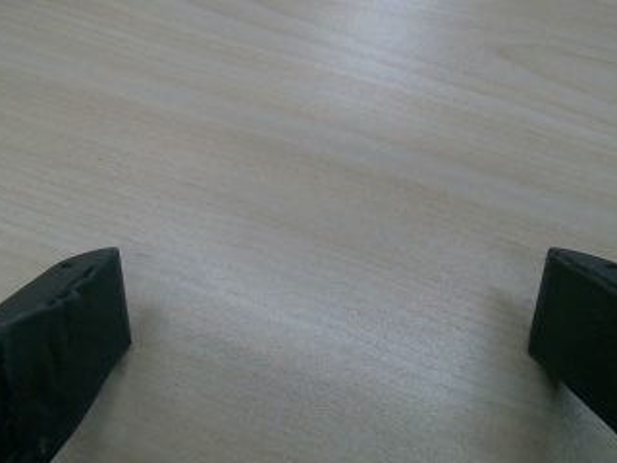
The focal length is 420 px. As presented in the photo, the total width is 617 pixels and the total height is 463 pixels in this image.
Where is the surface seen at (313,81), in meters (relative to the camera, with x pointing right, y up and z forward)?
(0.001, 0.050, 0.139)

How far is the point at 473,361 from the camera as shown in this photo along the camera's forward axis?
10.4cm

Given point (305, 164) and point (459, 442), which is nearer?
point (459, 442)

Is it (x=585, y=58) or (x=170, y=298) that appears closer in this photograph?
(x=170, y=298)

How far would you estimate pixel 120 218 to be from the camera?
114 mm

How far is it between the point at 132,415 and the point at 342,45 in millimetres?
131

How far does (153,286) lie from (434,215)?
3.11 inches

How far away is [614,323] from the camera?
0.069 metres

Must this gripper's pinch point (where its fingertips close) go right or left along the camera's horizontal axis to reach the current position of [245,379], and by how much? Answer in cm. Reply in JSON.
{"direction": "left", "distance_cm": 1.9}

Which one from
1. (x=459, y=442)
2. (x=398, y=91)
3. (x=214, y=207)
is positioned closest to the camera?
(x=459, y=442)

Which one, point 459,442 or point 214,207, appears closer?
point 459,442

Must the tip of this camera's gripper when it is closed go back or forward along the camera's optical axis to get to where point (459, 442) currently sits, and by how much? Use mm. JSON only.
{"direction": "back", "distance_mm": 17}

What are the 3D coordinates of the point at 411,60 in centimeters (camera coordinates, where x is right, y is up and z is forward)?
(3.5, 5.9, 14.5)

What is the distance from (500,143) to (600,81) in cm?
4.7

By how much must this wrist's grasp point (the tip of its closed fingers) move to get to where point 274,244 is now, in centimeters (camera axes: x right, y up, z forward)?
(-1.3, 0.3, 0.1)

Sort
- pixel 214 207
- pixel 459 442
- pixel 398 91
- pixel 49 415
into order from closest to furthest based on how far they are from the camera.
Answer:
pixel 49 415 < pixel 459 442 < pixel 214 207 < pixel 398 91

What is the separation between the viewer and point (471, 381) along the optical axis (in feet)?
0.333

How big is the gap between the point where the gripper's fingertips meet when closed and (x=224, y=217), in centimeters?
3.0

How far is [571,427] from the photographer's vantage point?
99mm

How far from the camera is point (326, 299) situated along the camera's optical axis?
108 millimetres

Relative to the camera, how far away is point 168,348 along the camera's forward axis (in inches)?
3.97

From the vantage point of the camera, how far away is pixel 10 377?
51 millimetres

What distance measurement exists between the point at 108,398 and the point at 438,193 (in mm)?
101

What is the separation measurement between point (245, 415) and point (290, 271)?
0.120ft

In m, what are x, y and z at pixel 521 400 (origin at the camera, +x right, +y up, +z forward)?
(0.050, -0.040, 0.100)

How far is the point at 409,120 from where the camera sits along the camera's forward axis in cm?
13.4

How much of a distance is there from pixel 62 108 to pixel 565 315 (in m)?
0.146
